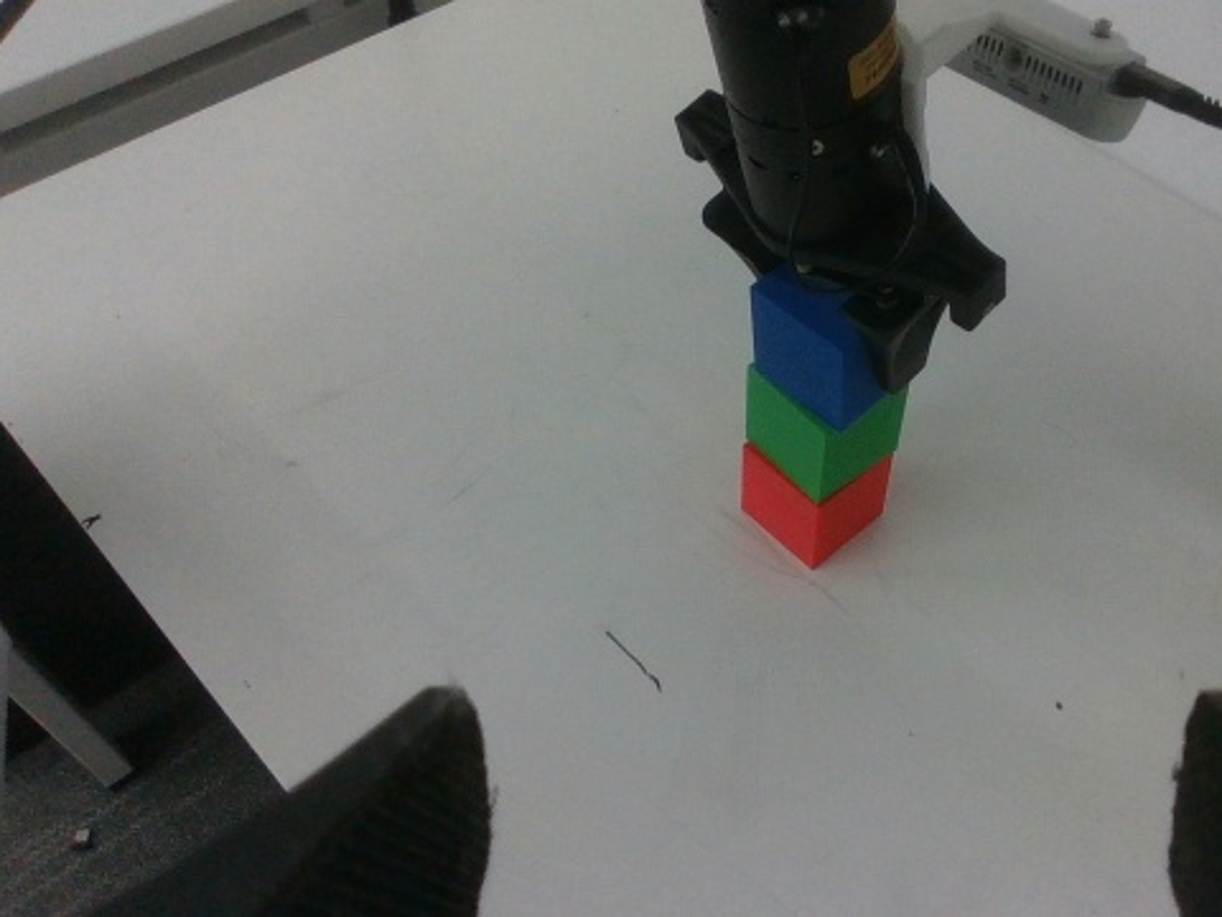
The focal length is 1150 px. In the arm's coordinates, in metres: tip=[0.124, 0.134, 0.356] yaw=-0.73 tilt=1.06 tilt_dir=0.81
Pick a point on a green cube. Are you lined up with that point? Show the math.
Green cube: at (821, 457)
Spot straight below the gripper: below the image
Error right in the image: about 0.025 m
Error up in the image: about 0.254 m
Image right, in the arm's axes = (cos(yaw), sin(yaw)) = (cos(-0.73), sin(-0.73)) = (0.745, -0.667)
Image up, in the arm's axes = (-sin(yaw), cos(yaw)) = (0.667, 0.745)
Move = error right * image right + error up * image up = 0.025 * (0.745, -0.667) + 0.254 * (0.667, 0.745) = (0.188, 0.173) m
Goal = tip + move = (0.124, 0.134) + (0.188, 0.173) = (0.312, 0.307) m
Distance to move = sqrt(0.188^2 + 0.173^2) = 0.255 m
Lined up (within 0.02 m)? 0.255 >= 0.02, so no
